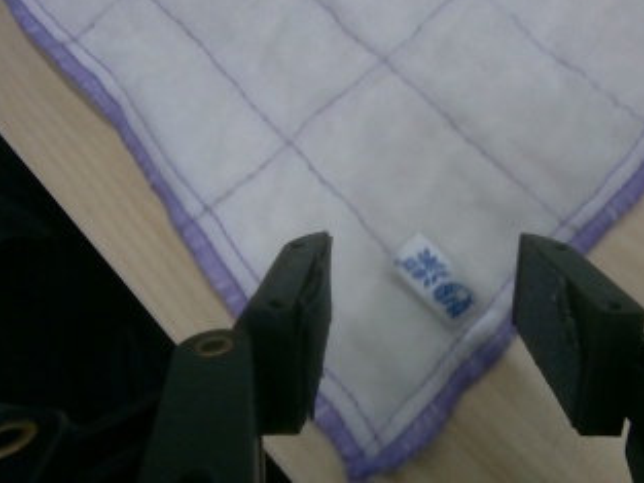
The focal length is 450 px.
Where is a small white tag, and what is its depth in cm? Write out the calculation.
Location: (435, 278)
Edges: (404, 245), (465, 313)
Size in pixels = √((465 - 404)² + (313 - 245)²) = 91 px
Physical size ≈ 2.6 cm
Distance from the camera = focal length · physical size / size in pixels = 450 · 2.6 / 91 = 12.9 cm
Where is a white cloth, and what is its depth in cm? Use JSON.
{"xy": [461, 114], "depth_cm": 15.0}
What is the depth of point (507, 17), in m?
0.162
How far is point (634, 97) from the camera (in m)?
0.148
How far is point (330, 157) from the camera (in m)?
0.147
